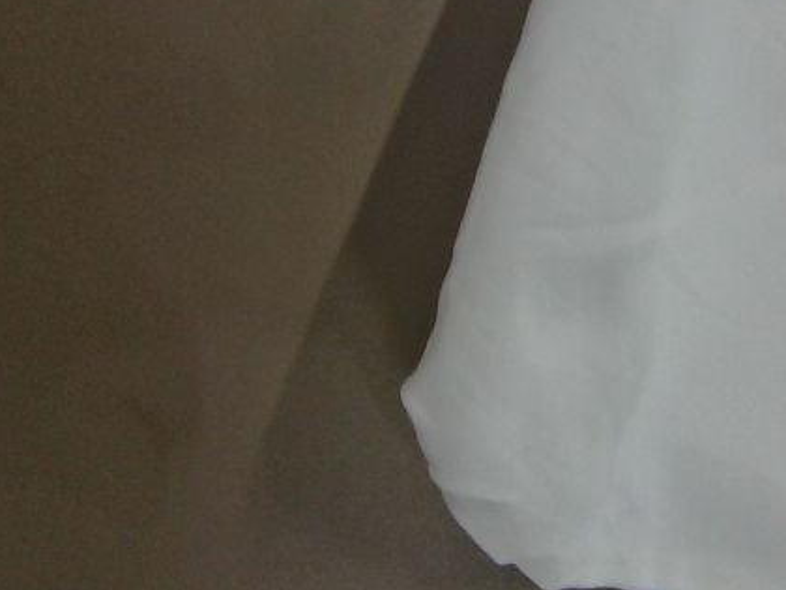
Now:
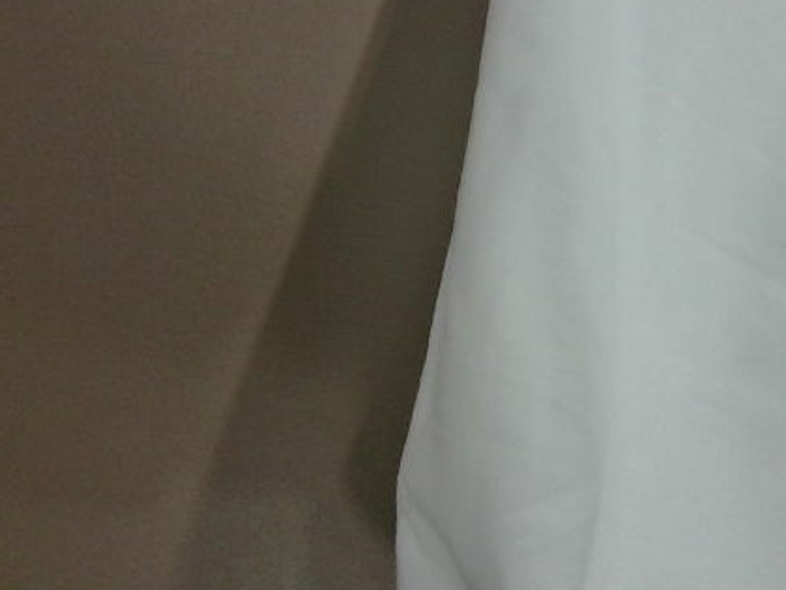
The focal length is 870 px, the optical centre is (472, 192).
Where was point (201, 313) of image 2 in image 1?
[375, 164]
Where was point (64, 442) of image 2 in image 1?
[254, 282]
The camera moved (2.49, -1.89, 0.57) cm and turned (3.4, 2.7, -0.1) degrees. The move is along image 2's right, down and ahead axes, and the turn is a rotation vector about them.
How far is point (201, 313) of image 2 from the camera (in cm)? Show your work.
Same point in image 1: (375, 164)
Lens distortion: small
Without the rotation = (375, 164) rotated by (-3.4, -2.7, 0.1) degrees = (333, 215)
Disparity in x = 333 - 201 = 132 px
Pixels from centre = 333 - 472 = -139 px
Depth = (focal length * move right - pixels from centre * move ahead) / disparity = (870 * 2.49 - (-139) * 0.57) / 132 = (2166.3 - (-79.23)) / 132 = 2245.53 / 132 = 17.0 cm
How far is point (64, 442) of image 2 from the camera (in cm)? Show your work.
Same point in image 1: (254, 282)
Lens distortion: small
Without the rotation = (254, 282) rotated by (-3.4, -2.7, 0.1) degrees = (208, 336)
Disparity in x = 208 - 64 = 144 px
Pixels from centre = 208 - 472 = -264 px
Depth = (focal length * move right - pixels from centre * move ahead) / disparity = (870 * 2.49 - (-264) * 0.57) / 144 = (2166.3 - (-150.48)) / 144 = 2316.78 / 144 = 16.1 cm
